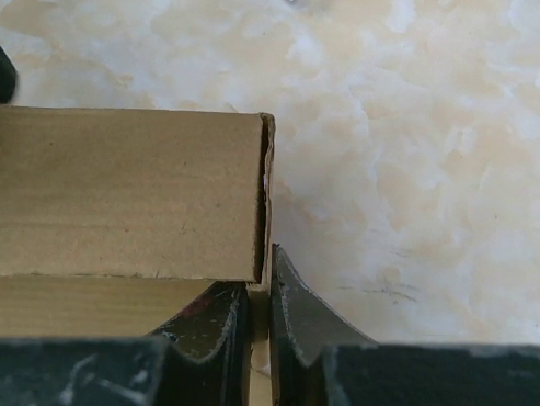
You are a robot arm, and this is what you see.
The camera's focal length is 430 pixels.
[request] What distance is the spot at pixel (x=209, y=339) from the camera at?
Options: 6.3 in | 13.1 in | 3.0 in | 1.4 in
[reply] 3.0 in
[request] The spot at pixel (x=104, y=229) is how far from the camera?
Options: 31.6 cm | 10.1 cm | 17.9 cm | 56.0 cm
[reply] 10.1 cm
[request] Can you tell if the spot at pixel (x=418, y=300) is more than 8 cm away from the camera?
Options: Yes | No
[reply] Yes
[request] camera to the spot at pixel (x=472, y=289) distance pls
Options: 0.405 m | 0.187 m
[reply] 0.187 m
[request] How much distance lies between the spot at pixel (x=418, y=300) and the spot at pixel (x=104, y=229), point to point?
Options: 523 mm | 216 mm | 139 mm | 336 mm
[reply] 139 mm
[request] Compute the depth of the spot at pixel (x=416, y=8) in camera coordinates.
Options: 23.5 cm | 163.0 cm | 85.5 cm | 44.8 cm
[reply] 23.5 cm
